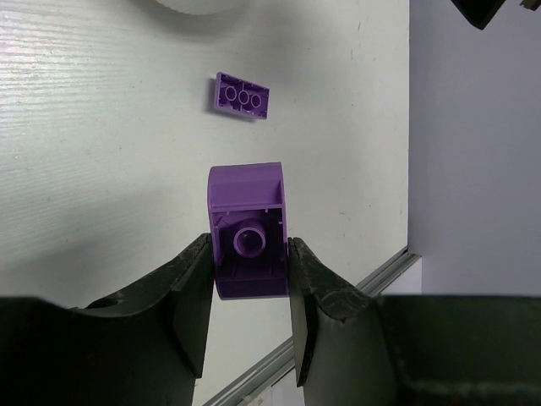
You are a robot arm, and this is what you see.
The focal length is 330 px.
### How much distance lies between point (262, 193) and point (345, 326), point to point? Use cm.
about 9.2 cm

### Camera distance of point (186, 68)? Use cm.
about 29.9 cm

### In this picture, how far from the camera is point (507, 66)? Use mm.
about 540 mm

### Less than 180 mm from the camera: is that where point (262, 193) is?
yes

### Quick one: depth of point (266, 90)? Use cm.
about 34.2 cm

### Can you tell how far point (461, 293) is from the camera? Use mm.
about 702 mm

